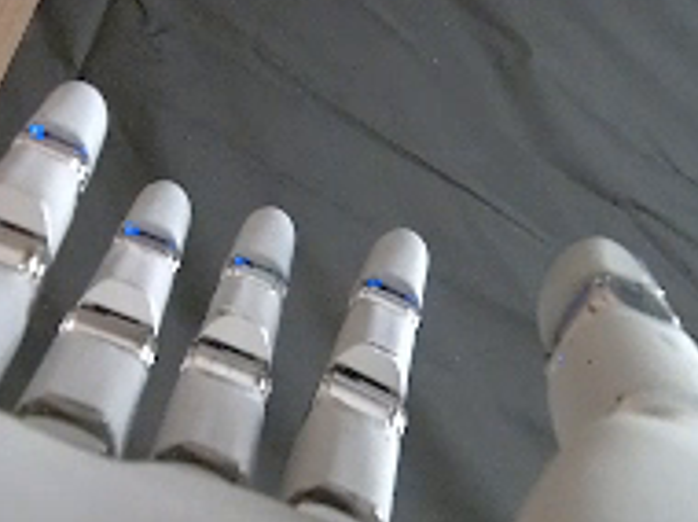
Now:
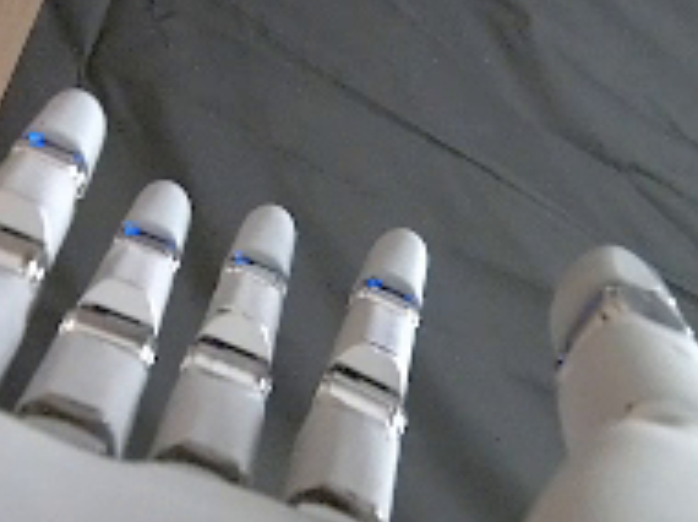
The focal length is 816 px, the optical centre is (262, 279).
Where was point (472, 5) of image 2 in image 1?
[471, 32]
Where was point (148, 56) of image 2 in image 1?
[141, 72]
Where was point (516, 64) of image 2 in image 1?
[514, 93]
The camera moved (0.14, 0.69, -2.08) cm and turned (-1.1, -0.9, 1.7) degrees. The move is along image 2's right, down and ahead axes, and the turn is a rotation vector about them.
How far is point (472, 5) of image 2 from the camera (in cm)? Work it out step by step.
Match in image 1: (471, 32)
Lens distortion: small, but non-square pixels can throw off triangulation
Depth by eye ≈ 82.6 cm
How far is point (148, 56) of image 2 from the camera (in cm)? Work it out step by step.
Match in image 1: (141, 72)
Lens distortion: small, but non-square pixels can throw off triangulation
Depth by eye ≈ 71.1 cm
